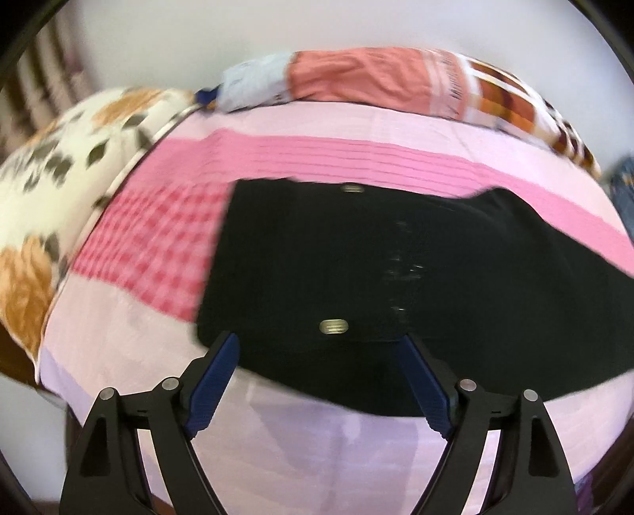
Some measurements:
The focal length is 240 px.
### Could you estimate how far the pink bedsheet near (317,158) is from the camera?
0.296m.

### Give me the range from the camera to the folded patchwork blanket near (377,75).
0.339m.

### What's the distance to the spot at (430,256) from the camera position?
0.175m.

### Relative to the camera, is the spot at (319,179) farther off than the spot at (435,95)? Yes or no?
No.

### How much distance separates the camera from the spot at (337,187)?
0.196m.

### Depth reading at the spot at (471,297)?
0.165m.

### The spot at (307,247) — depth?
0.173m.

